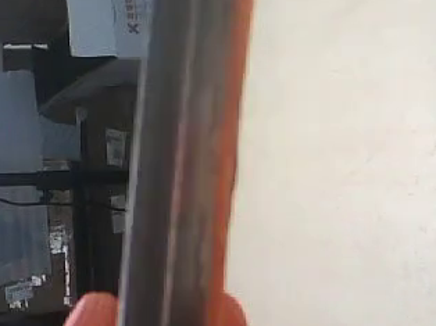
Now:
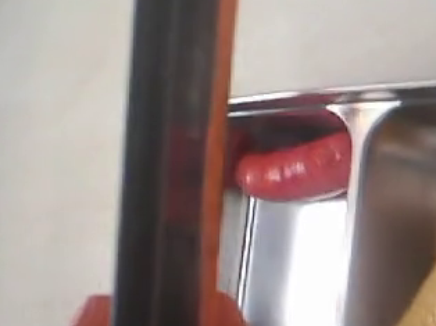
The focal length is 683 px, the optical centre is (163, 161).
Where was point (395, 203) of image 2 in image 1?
out of view
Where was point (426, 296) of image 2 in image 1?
out of view
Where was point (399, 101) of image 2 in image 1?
out of view
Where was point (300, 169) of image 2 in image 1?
out of view
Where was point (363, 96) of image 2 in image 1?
out of view
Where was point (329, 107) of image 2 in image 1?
out of view
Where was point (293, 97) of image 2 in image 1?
out of view
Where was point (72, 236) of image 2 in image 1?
[347, 177]
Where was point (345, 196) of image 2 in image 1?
out of view
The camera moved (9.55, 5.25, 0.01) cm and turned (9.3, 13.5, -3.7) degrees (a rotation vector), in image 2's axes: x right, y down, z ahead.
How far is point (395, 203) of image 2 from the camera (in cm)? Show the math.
In image 1: out of view, so can't triangulate
Estimated depth ~ 28.6 cm
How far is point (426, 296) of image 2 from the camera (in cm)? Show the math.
In image 1: out of view, so can't triangulate
Estimated depth ~ 26.2 cm
